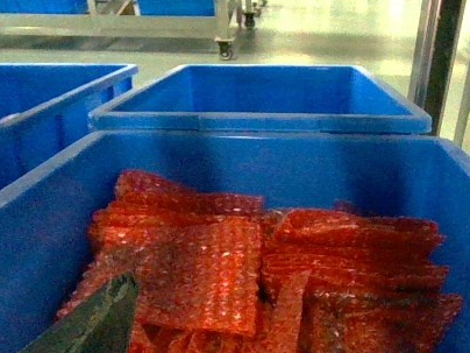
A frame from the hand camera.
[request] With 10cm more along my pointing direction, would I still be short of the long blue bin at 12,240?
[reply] yes
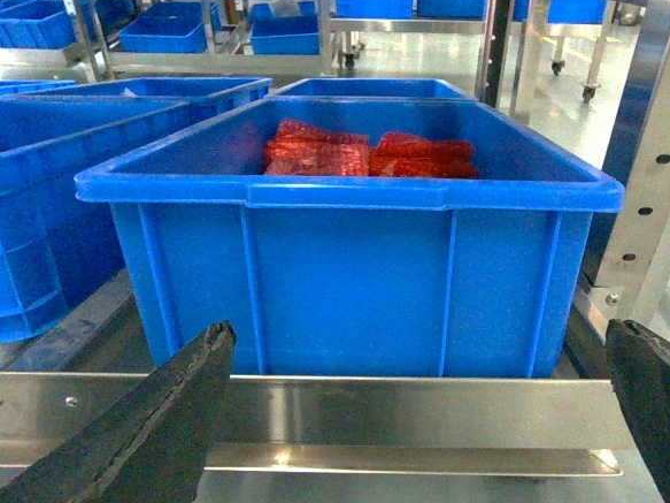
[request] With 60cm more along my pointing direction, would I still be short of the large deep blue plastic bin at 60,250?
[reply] no
